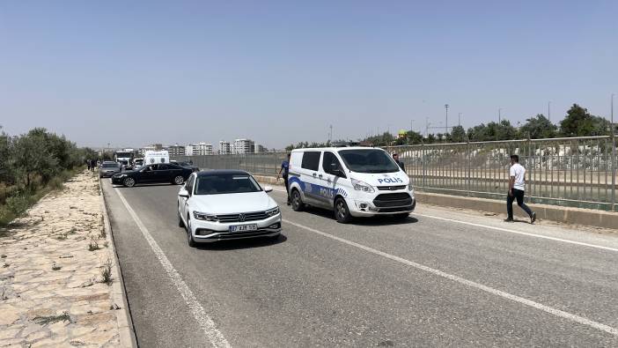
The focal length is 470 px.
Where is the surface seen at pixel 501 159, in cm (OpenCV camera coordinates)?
(531, -41, 1298)

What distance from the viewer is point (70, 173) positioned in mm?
51562

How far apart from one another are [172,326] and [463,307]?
122 inches

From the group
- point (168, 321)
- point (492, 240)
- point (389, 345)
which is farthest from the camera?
point (492, 240)

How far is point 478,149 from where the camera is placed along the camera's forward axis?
45.5ft

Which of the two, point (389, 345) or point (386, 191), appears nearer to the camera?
point (389, 345)

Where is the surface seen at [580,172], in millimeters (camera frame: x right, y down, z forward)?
(6166, -40, 10688)

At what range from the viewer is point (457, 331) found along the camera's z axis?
174 inches

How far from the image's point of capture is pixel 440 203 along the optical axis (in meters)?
15.2

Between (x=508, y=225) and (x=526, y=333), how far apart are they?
22.7ft

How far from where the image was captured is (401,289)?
5.82 m

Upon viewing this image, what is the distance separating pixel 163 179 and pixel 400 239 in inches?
961

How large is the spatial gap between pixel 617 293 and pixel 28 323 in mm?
6508

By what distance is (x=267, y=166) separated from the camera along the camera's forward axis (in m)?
30.8

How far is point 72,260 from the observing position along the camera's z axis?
26.2 ft

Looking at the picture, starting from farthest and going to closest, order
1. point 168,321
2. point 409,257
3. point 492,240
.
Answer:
1. point 492,240
2. point 409,257
3. point 168,321

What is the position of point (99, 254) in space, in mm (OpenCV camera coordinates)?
(-3746, 1429, 8398)

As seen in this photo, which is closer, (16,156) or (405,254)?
(405,254)

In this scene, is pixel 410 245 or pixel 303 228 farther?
pixel 303 228

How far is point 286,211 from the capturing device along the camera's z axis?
46.8 ft

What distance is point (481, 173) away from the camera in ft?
44.8

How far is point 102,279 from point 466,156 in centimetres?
1098

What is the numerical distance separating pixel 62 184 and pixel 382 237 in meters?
28.3
